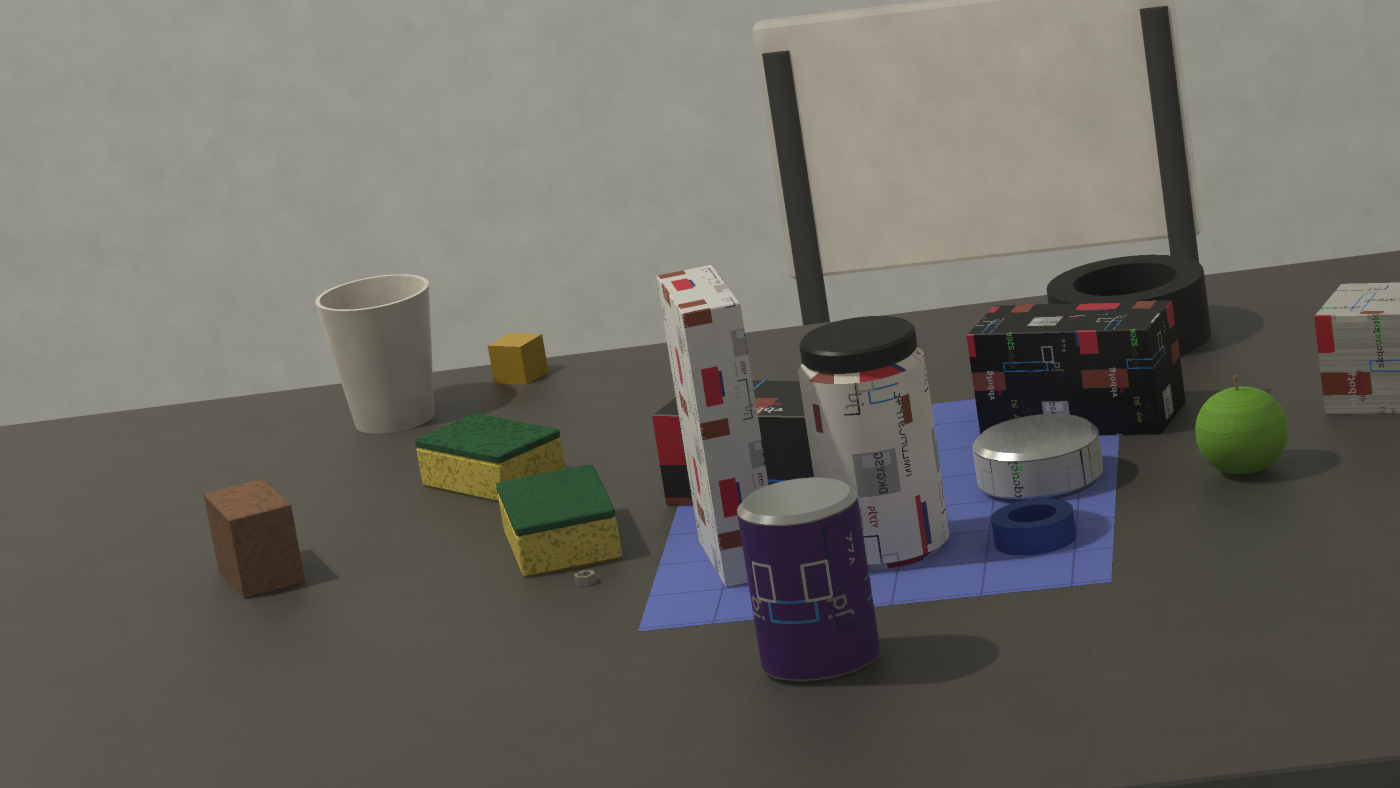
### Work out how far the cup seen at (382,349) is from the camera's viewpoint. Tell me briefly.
The depth of the cup seen at (382,349) is 3.37 m.

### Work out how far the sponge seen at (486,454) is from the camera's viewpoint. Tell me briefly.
The depth of the sponge seen at (486,454) is 3.19 m.

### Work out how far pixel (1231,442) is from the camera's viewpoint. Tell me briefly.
The depth of pixel (1231,442) is 2.99 m.

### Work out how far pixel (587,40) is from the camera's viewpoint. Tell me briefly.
The depth of pixel (587,40) is 5.77 m.

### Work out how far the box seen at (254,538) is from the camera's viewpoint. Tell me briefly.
The depth of the box seen at (254,538) is 3.08 m.

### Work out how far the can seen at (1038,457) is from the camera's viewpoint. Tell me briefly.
The depth of the can seen at (1038,457) is 3.02 m.

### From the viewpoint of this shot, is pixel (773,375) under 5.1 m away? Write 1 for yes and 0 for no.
1

